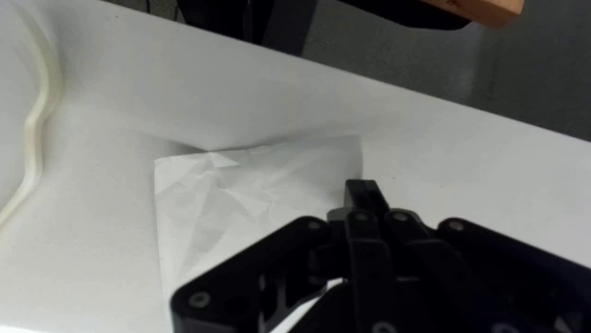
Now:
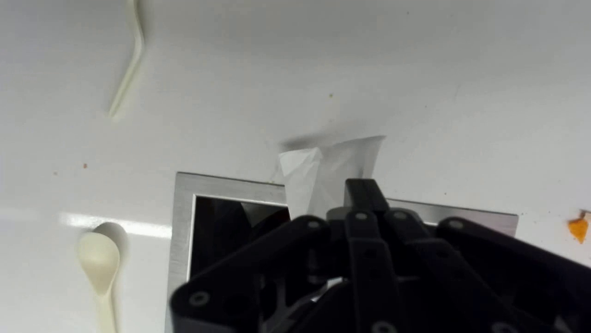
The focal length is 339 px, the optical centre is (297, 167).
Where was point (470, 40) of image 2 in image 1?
[462, 214]
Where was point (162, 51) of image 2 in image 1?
[66, 184]
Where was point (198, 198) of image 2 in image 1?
out of view
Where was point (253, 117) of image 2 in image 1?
hidden
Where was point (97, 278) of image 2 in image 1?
out of view
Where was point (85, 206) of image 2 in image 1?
out of view
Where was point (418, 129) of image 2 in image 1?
hidden
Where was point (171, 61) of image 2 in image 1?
[77, 199]
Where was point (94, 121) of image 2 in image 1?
out of view
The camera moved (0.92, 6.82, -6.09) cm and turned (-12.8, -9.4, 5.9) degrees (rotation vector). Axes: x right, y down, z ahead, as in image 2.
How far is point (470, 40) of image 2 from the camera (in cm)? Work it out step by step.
Match in image 1: (462, 214)
Lens distortion: small
Corrected for the turn = (462, 214) rotated by (12.8, 9.4, -5.9) degrees = (538, 117)
Shift in y = 117 - 40 = 77 px
Pixels from centre = 117 - 167 = -50 px
Depth = (focal length × move down - pixels from centre × move ahead) / shift = (339 × 6.82 - (-50) × (-6.09)) / 77 = (2311.98 - 304.5) / 77 = 2007.48 / 77 = 26.1 cm
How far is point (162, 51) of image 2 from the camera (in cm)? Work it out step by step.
Match in image 1: (66, 184)
Lens distortion: small
Corrected for the turn = (66, 184) rotated by (12.8, 9.4, -5.9) degrees = (138, 129)
Shift in y = 129 - 51 = 78 px
Pixels from centre = 129 - 167 = -38 px
Depth = (focal length × move down - pixels from centre × move ahead) / shift = (339 × 6.82 - (-38) × (-6.09)) / 78 = (2311.98 - 231.42) / 78 = 2080.56 / 78 = 26.7 cm
